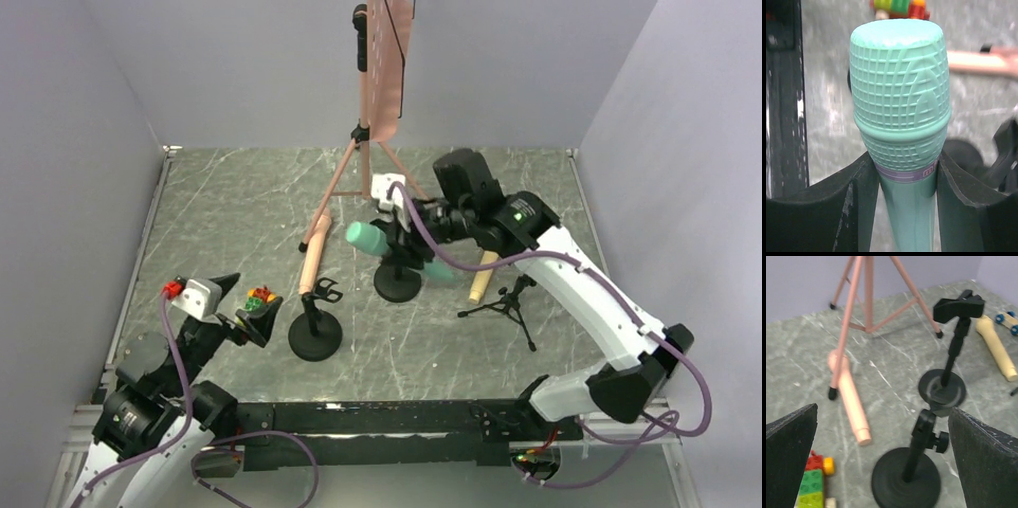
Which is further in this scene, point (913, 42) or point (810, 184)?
point (810, 184)

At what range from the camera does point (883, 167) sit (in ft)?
0.37

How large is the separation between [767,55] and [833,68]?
12.5 centimetres

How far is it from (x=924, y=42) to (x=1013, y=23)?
0.49 m

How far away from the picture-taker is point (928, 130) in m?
0.09

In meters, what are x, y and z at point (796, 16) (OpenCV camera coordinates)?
(-0.188, -0.216, 0.468)

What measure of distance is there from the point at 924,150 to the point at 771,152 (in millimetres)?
413

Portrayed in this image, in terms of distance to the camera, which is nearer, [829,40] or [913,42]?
[913,42]

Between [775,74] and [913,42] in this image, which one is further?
[775,74]

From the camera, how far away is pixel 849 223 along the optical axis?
0.08m

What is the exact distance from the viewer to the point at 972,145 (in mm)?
421

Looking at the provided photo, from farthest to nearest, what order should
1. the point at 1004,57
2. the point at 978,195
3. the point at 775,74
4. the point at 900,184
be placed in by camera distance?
the point at 775,74 → the point at 1004,57 → the point at 900,184 → the point at 978,195

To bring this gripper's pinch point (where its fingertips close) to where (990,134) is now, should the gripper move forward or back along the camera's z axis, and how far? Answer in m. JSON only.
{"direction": "forward", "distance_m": 0.285}

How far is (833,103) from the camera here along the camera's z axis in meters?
0.45

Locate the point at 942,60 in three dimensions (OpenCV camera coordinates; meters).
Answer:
(0.019, -0.025, 0.085)

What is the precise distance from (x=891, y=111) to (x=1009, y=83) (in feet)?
1.44

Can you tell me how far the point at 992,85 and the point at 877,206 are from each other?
32.8 cm

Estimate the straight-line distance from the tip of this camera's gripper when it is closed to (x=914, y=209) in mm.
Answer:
36

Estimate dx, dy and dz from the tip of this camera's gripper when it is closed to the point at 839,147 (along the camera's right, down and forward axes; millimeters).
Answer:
(-107, 23, 291)

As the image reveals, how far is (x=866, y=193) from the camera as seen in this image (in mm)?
103

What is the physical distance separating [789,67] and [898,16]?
231mm

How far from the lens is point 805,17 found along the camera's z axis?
0.47 metres

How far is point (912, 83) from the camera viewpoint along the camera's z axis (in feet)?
0.27

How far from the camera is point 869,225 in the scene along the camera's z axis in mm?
111

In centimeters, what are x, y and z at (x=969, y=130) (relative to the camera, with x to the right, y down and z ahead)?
(15.3, 1.0, 43.5)

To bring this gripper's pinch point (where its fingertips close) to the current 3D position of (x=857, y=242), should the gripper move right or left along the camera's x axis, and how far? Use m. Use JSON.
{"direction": "left", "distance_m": 0.023}

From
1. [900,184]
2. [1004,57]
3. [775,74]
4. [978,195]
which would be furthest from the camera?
[775,74]
